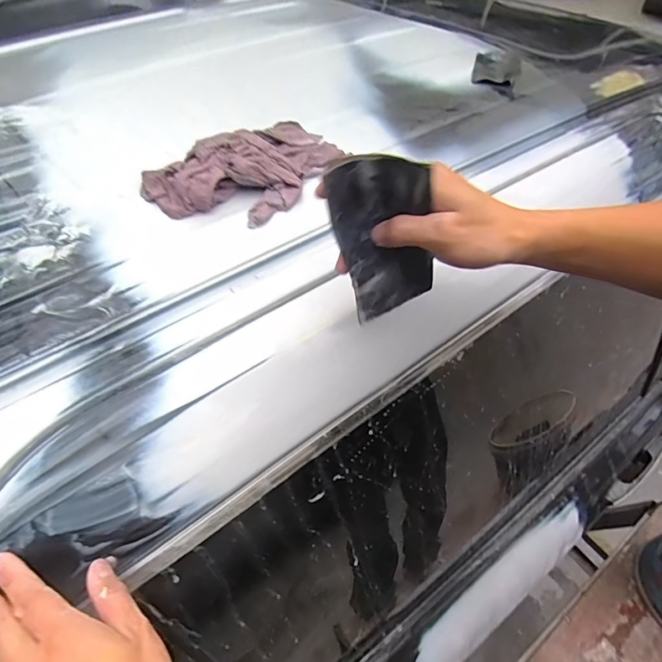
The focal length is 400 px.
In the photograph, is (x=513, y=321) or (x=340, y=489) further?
(x=513, y=321)

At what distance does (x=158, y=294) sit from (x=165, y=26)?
3.190ft

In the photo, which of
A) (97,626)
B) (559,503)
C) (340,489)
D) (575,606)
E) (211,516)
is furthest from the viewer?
(575,606)

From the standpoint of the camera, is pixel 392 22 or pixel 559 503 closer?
pixel 559 503

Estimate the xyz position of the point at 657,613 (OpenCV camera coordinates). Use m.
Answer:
(0.830, 0.718, 1.022)

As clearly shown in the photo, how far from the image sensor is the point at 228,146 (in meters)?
0.473

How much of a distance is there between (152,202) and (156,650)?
432 mm

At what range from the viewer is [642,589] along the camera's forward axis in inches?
41.65

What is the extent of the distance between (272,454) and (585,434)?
72.2 cm

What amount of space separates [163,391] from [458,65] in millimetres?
757

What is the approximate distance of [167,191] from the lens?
47.2cm

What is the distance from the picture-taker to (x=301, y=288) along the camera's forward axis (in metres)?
0.397

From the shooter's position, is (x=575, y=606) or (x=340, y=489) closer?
(x=340, y=489)

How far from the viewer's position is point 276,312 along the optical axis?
387 millimetres

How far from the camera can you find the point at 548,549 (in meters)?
0.753

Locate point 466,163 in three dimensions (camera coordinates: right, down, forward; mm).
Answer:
(187, -231, 554)

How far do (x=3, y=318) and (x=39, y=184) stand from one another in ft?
0.732

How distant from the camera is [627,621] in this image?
102.8cm

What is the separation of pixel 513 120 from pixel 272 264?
1.525ft

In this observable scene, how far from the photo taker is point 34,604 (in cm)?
26.0

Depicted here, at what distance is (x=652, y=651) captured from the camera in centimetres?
98.7

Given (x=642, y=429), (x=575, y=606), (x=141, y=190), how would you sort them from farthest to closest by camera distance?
(x=575, y=606), (x=642, y=429), (x=141, y=190)

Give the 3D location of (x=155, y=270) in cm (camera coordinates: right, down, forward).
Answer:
(-18.0, -6.2, 41.2)
